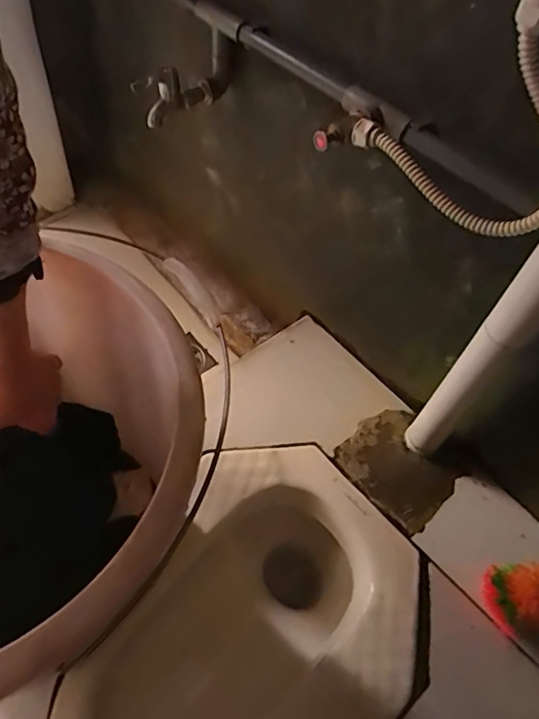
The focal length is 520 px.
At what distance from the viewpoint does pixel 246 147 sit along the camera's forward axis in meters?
0.841

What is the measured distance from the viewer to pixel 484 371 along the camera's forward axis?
68.3 centimetres

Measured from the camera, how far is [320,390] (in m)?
0.841

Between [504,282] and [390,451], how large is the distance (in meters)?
0.304

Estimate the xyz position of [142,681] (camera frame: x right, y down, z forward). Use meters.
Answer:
(-0.144, 0.360, 0.589)

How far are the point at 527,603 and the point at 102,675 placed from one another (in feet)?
1.575

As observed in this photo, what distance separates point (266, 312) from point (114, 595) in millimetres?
743

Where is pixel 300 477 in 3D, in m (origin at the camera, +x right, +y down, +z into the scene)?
(0.041, 0.162, 0.726)

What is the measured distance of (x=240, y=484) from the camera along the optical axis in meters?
0.718

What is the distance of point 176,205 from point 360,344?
53.2 cm

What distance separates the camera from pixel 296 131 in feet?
2.400

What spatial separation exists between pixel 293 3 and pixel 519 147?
12.52 inches

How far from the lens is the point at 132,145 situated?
44.08 inches

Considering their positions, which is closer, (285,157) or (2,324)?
(2,324)

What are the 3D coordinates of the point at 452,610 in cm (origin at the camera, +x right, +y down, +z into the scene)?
(22.5, 31.0, 67.2)

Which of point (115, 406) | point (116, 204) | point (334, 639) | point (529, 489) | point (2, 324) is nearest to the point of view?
point (2, 324)

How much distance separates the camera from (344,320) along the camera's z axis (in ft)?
2.828

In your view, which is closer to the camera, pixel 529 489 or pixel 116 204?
pixel 529 489

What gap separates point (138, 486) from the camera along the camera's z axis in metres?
0.602

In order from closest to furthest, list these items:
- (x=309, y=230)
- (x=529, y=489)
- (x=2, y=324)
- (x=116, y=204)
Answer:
(x=2, y=324) < (x=529, y=489) < (x=309, y=230) < (x=116, y=204)

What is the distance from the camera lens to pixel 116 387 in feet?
1.803

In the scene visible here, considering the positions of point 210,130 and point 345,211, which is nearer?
point 345,211

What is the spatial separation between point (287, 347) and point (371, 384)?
148mm
